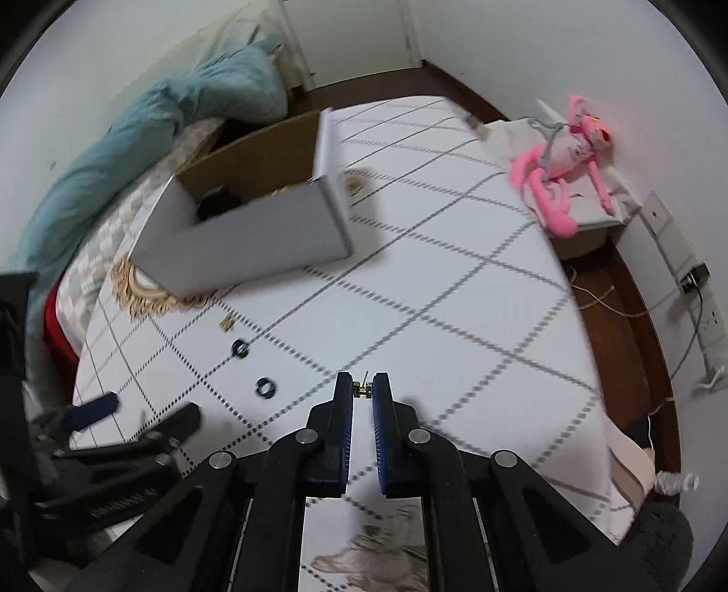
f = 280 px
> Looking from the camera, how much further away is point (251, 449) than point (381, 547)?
4.1 centimeters.
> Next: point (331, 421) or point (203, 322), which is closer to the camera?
Point (331, 421) is the nearer one.
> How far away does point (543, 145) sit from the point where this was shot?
The depth is 49.6 centimeters.
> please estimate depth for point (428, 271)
18.1 centimeters from the camera.
